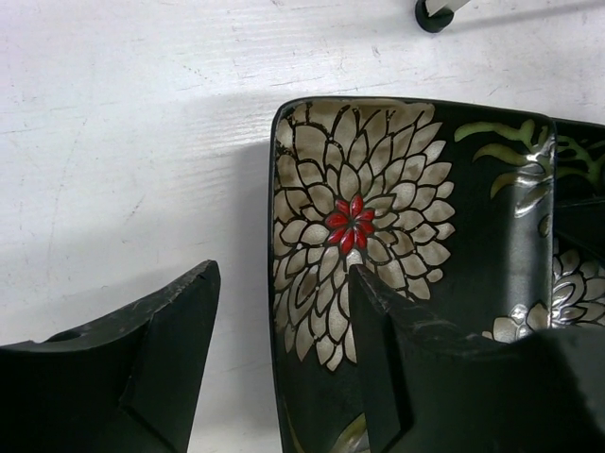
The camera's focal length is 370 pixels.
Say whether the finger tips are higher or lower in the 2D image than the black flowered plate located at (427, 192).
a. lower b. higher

a

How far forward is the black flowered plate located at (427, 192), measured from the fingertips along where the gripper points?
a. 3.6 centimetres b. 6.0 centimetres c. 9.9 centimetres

b

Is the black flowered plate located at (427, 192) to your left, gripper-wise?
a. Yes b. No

b

